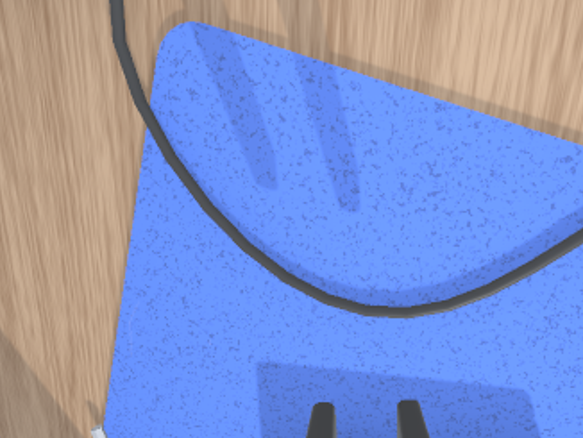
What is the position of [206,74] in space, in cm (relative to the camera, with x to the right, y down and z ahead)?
(-2.8, -5.0, 15.6)

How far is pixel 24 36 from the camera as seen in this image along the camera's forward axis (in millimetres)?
179

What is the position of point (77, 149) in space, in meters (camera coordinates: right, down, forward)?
(-0.082, -0.027, 0.184)

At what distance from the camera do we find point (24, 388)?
0.228 m

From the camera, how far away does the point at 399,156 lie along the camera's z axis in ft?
0.463

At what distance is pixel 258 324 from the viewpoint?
174mm

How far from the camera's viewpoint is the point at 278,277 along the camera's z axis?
0.532ft

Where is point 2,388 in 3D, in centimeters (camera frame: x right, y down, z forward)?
(-14.2, 8.5, 23.2)

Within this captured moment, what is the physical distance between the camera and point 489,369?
148 millimetres

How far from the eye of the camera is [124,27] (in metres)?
0.160

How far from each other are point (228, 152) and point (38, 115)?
8.1cm

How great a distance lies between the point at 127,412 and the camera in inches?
8.17

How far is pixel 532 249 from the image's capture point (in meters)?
0.134
